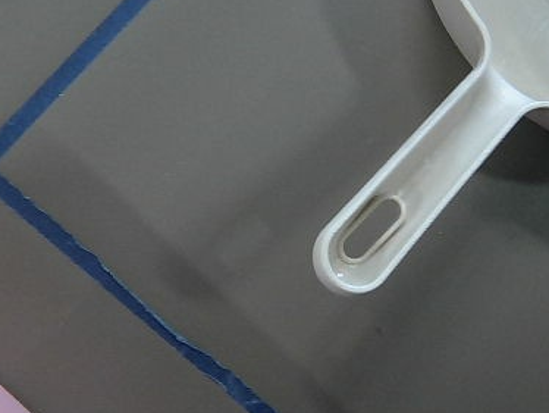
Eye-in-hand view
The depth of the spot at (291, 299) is 35.3 cm.
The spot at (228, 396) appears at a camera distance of 35.3 cm.
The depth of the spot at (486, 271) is 35.7 cm.
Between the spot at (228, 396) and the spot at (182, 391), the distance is 2.3 cm.
